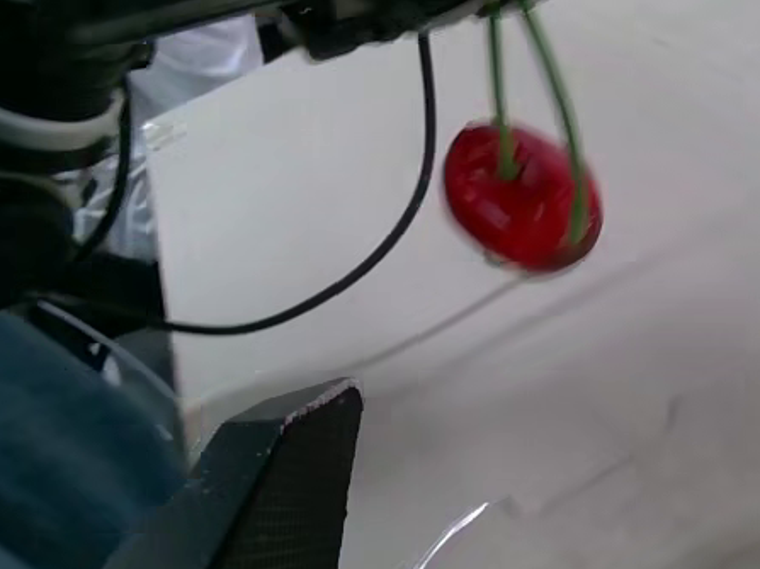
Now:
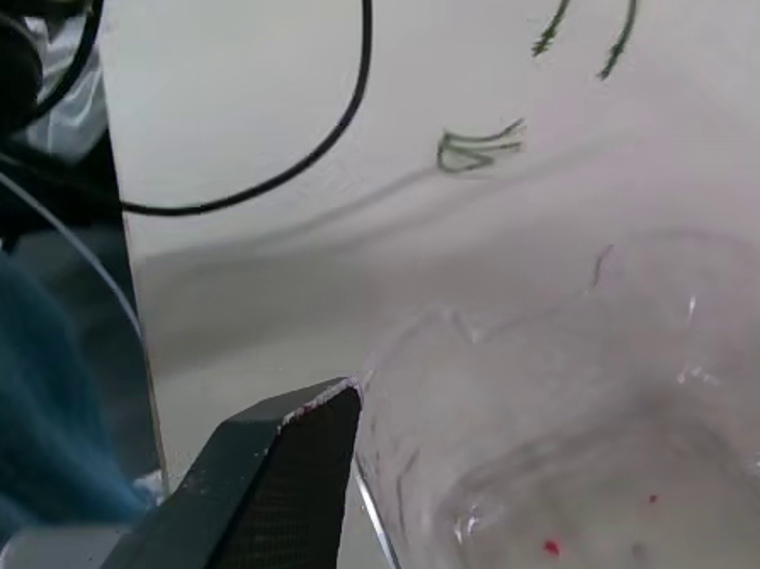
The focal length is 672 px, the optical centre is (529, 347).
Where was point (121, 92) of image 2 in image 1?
[171, 215]
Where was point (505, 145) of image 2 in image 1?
hidden
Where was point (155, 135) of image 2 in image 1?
[209, 254]
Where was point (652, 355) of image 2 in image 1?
[742, 473]
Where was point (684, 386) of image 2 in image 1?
out of view
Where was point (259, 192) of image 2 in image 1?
[307, 307]
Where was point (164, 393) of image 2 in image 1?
hidden
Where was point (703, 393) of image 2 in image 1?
out of view
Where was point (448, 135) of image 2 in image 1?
hidden
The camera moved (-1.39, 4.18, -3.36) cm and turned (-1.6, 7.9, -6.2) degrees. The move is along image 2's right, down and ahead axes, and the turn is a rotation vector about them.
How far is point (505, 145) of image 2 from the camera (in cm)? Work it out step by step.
Same point in image 1: hidden, so can't triangulate
Depth by eye: about 39.8 cm
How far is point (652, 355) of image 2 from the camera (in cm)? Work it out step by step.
Same point in image 1: (742, 473)
Lens distortion: small
Without the rotation = (742, 473) rotated by (1.6, -7.9, 6.2) degrees = (630, 467)
Parallax in y = 467 - 355 = 112 px
Pixels from centre = 467 - 347 = 120 px
Depth = (focal length * move down - pixels from centre * move ahead) / parallax = (672 * 4.18 - 120 * (-3.36)) / 112 = (2808.96 - (-403.2)) / 112 = 3212.16 / 112 = 28.7 cm
